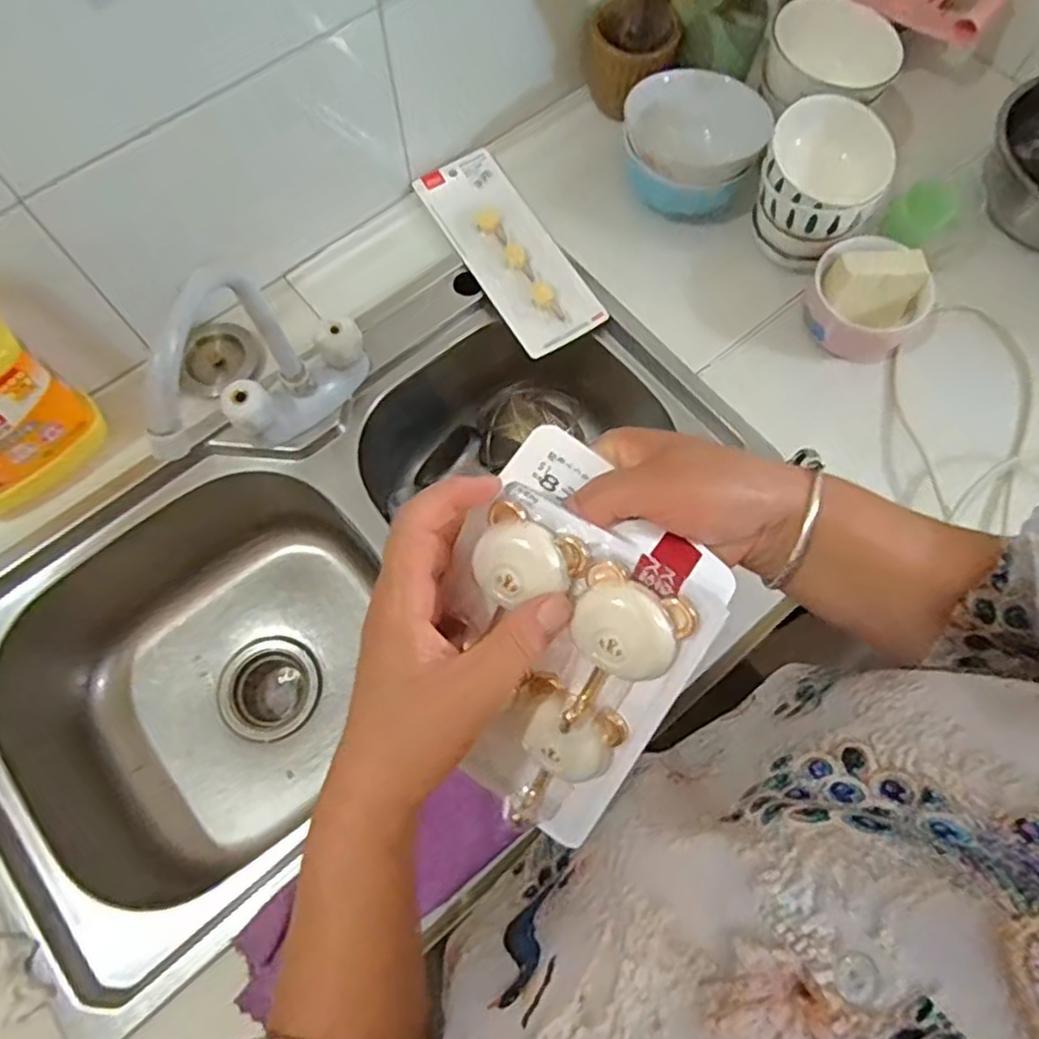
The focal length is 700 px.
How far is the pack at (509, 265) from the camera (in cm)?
75.4
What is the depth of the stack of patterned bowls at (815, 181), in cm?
69.2
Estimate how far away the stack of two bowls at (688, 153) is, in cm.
73.3
